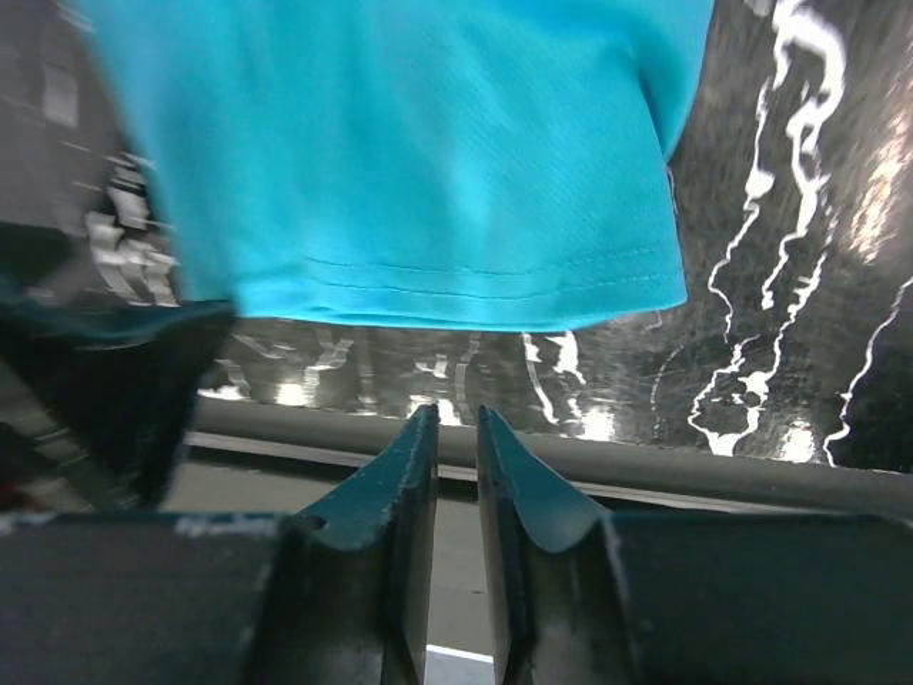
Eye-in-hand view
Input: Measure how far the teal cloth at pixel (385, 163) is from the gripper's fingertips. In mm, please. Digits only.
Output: 75
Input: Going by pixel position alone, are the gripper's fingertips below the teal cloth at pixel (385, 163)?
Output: yes
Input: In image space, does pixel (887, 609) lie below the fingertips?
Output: yes
